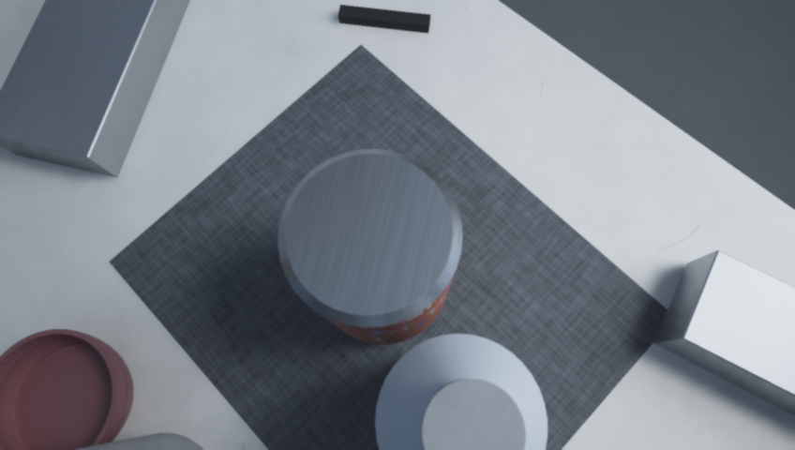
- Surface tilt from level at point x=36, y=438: 0 deg
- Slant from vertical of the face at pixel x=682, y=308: 0 deg
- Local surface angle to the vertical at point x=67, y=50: 90 deg
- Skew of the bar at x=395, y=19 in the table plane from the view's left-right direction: 9 deg
